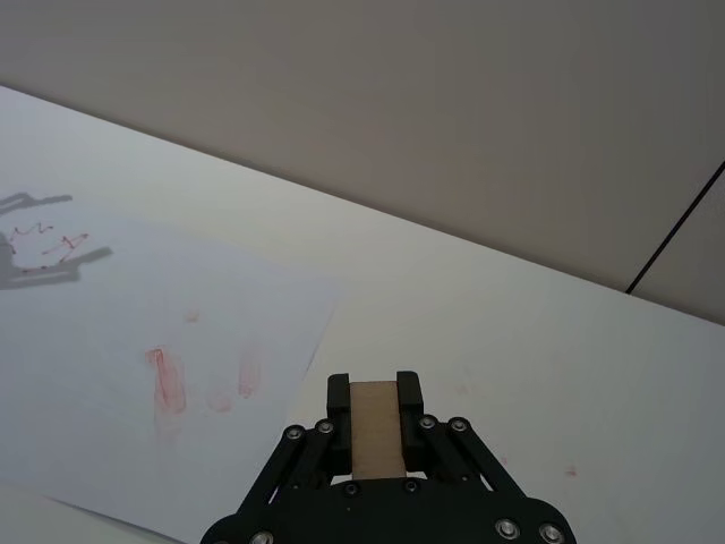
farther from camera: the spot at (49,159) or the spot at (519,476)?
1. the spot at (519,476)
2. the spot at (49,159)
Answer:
2
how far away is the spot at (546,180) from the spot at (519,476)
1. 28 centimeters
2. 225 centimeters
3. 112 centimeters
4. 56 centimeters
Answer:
1
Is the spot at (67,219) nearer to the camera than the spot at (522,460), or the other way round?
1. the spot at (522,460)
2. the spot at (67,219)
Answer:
1
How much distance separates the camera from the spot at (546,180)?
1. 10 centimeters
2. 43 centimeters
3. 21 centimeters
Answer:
2
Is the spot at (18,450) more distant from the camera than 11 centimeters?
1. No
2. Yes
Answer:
2
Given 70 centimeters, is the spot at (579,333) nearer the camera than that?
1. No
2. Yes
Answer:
2
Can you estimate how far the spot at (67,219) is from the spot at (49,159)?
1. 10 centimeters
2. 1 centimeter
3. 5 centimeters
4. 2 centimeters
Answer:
1
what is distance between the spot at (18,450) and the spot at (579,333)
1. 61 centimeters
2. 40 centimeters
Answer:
2
